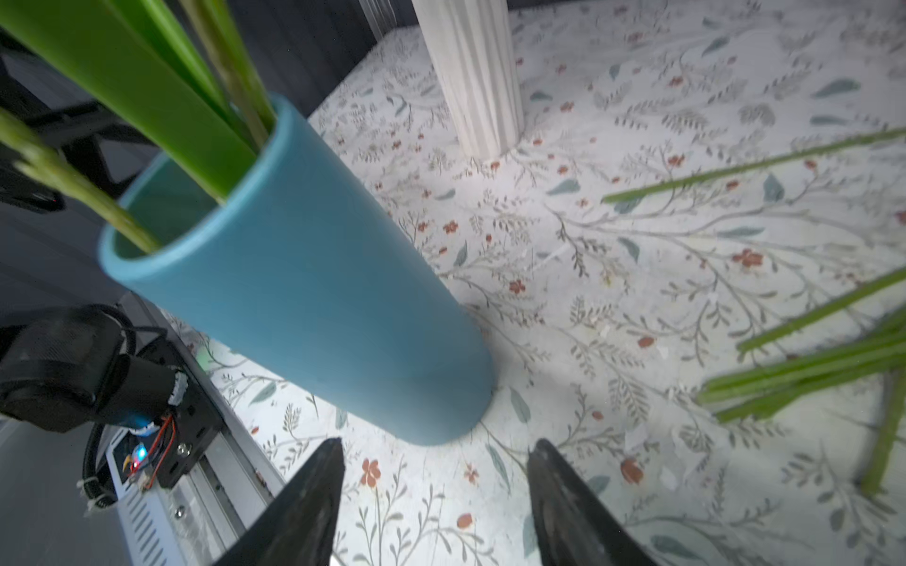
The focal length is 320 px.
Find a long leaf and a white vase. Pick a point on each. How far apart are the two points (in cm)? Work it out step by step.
Long leaf: at (77, 34), depth ≈ 6.2 cm
White vase: at (467, 32), depth ≈ 27.9 cm
Difference across the image ≈ 18.4 cm
Depth difference = 27.9 - 6.2 = 21.7 cm
Total distance = sqrt(difference across the image^2 + depth difference^2) = sqrt(18.4^2 + 21.7^2) = 28.5 cm
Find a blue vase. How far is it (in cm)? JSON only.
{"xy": [290, 272], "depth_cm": 9.3}
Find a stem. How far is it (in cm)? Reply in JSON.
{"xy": [643, 193], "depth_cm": 28.4}
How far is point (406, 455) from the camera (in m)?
0.24
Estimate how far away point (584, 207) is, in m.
0.30
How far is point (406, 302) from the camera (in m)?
0.14
